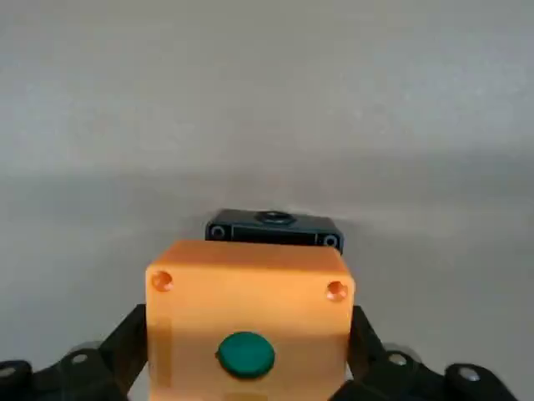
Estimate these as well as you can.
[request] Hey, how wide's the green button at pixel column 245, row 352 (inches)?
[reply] approximately 0.9 in
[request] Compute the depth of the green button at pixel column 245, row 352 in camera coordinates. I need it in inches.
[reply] approximately 4.6 in
